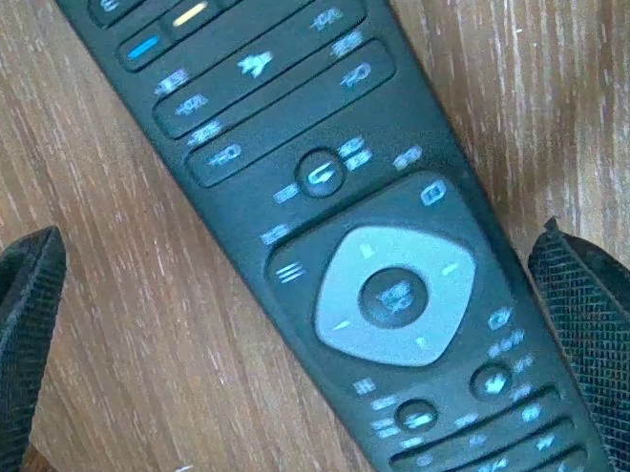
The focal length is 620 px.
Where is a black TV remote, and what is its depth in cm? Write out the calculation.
Location: (227, 9)
Endpoints: (233, 263), (446, 121)
Span in the image = sqrt((446 - 233)^2 + (263 - 121)^2) = 256 px
Real span: about 4.8 cm
Distance = focal length * real span / span in the image = 620 * 4.8 / 256 = 11.6 cm
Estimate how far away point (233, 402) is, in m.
0.162
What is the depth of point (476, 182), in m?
0.114
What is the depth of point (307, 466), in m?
0.169
